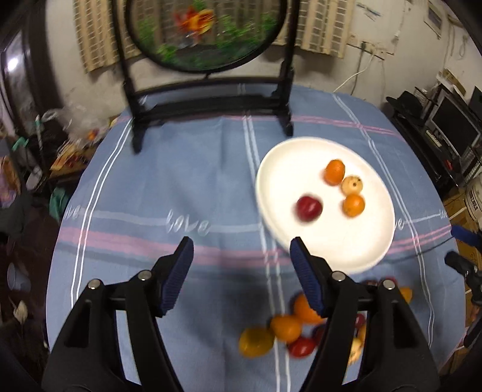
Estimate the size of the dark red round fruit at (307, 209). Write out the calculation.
True size ≈ 3.6 cm
Edges: (304, 222), (312, 196)
Apparent size = √((312 − 304)² + (222 − 196)²) = 27 px
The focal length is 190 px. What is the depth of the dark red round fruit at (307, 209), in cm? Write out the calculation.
Distance from the camera = focal length × true size / apparent size = 190 × 3.6 / 27 = 25.3 cm
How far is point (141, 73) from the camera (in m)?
0.792
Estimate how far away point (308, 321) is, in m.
0.162
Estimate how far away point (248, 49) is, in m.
0.282
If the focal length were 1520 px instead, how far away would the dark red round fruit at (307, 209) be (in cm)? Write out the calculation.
Distance from the camera = focal length × true size / apparent size = 1520 × 3.6 / 27 = 202.7 cm
